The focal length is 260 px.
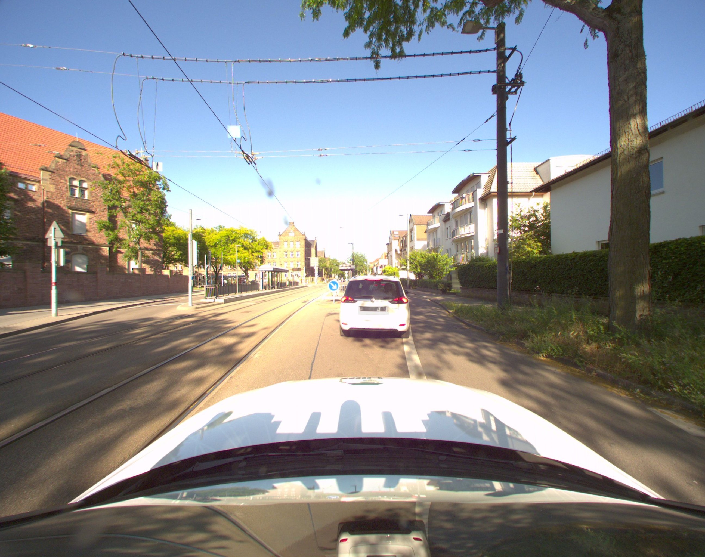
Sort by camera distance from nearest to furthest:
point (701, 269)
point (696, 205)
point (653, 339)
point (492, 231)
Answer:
point (653, 339) → point (701, 269) → point (696, 205) → point (492, 231)

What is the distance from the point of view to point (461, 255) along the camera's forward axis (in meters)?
28.6

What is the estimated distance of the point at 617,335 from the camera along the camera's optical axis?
177 inches

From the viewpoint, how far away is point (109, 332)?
27.1 ft

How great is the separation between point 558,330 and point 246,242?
56.4m

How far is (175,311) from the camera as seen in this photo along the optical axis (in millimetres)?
13368

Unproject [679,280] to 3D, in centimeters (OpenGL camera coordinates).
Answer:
(784, -9, -643)

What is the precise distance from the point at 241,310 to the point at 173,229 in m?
54.8

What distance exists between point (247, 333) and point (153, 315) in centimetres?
754

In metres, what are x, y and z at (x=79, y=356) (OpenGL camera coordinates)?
(-5.94, -1.69, -5.64)

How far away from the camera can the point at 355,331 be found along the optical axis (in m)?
6.37

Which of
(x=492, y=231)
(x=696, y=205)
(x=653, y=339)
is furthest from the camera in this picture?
(x=492, y=231)

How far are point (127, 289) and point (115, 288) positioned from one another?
1.50m

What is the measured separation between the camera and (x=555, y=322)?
18.7ft

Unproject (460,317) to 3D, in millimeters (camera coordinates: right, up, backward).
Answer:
(3840, -1504, -9866)

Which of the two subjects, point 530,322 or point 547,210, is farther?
point 547,210

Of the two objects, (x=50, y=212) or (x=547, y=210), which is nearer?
(x=547, y=210)

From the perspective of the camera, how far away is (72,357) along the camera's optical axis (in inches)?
218

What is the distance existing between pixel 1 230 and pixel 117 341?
57.1 ft

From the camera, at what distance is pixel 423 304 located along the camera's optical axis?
15.4 m

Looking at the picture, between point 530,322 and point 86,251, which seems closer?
point 530,322

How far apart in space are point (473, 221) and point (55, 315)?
95.0 feet

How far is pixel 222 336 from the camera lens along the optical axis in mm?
7324
